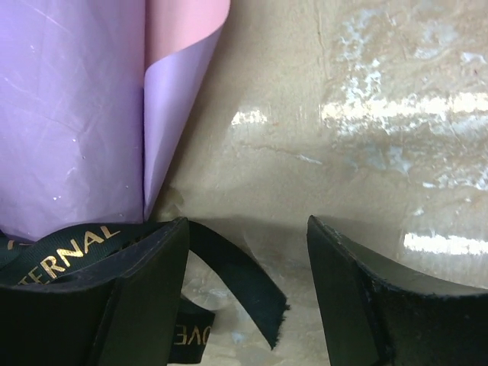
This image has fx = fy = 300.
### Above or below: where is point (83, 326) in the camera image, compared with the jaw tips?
Below.

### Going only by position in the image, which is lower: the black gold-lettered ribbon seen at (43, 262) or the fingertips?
The black gold-lettered ribbon seen at (43, 262).

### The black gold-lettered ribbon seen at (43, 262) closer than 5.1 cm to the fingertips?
No.

